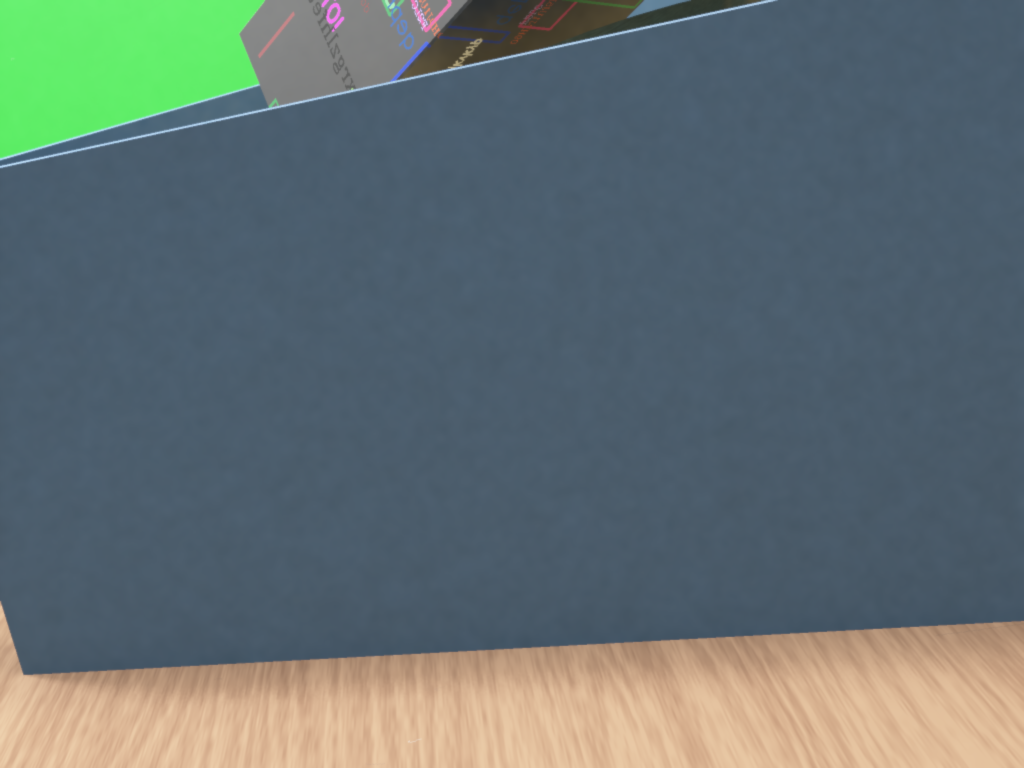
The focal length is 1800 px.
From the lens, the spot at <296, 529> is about 556 millimeters away.
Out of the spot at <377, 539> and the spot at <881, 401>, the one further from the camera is the spot at <377, 539>.
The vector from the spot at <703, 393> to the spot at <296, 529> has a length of 143 millimeters.
